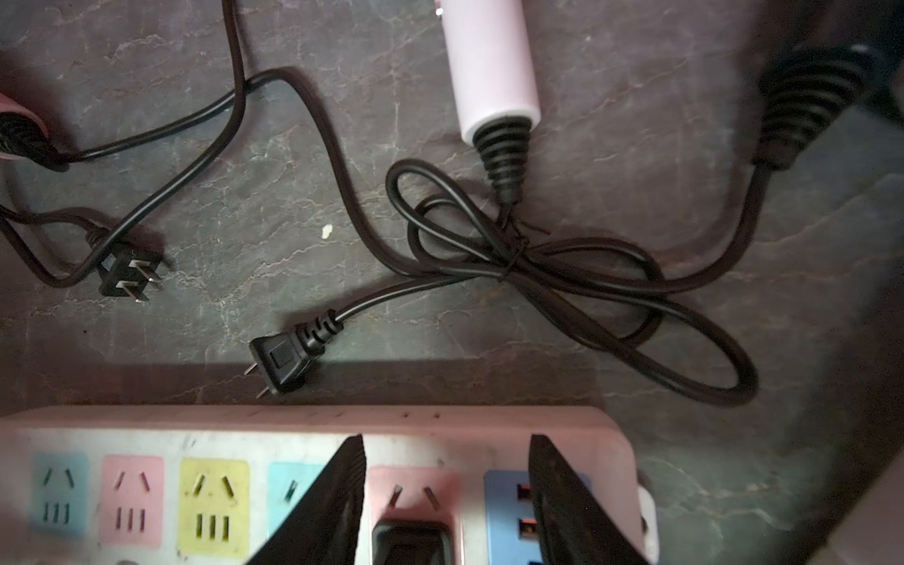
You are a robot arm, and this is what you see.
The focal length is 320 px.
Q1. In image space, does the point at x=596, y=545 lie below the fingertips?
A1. Yes.

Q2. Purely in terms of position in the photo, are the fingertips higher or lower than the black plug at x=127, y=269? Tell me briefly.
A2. In the photo, the fingertips appear lower than the black plug at x=127, y=269.

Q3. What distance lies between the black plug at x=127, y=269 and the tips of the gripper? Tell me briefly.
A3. It's 0.195 m.

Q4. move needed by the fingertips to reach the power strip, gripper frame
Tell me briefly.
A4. Estimate: 0.129 m left, 0.046 m down and 0.020 m forward.

